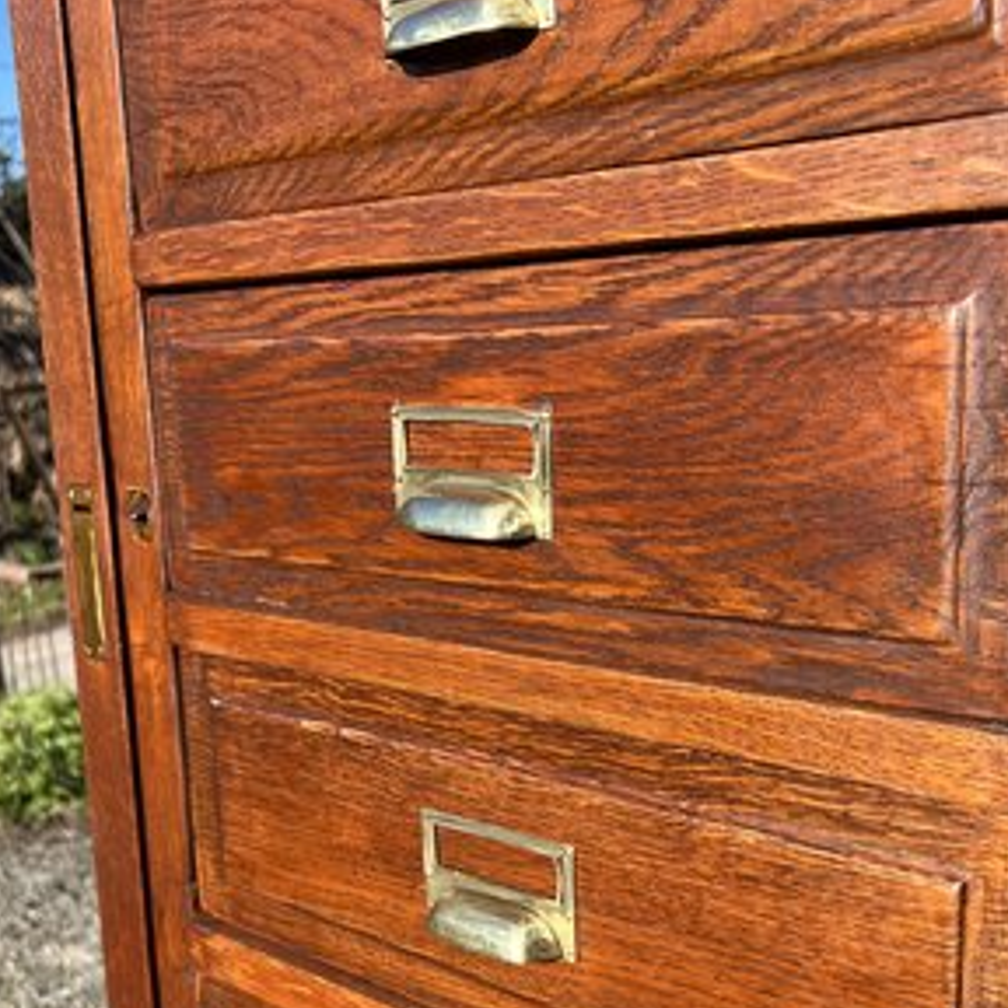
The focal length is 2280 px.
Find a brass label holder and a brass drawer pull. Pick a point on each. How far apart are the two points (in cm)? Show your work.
Brass label holder: at (495, 901), depth ≈ 95.9 cm
Brass drawer pull: at (474, 491), depth ≈ 92.1 cm
Gap in the image plane ≈ 17.0 cm
Depth gap = 95.9 - 92.1 = 3.8 cm
Straight-line distance = √(gap in the image plane² + depth gap²) = √(17.0² + 3.8²) = 17.4 cm
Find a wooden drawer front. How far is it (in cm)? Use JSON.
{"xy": [659, 449], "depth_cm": 86.5}
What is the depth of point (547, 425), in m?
0.89
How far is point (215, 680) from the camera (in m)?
1.09
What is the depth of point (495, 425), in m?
0.91
